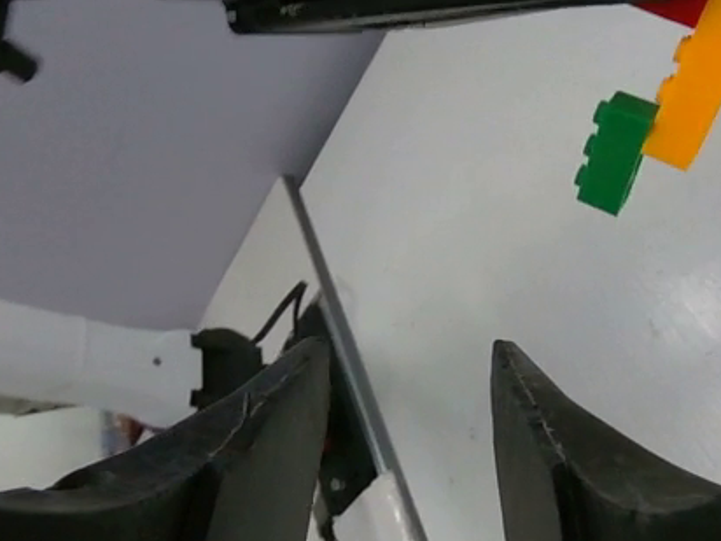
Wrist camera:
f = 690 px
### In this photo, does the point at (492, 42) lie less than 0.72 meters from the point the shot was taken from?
Yes

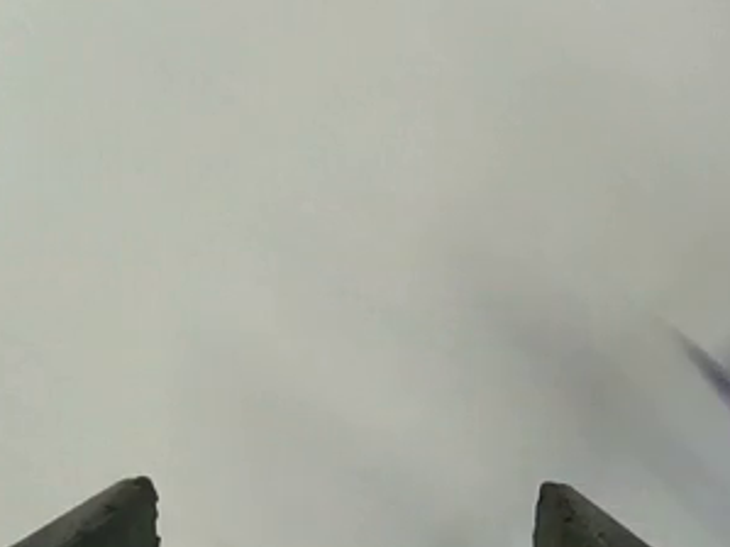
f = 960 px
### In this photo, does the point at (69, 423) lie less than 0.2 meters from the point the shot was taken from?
No

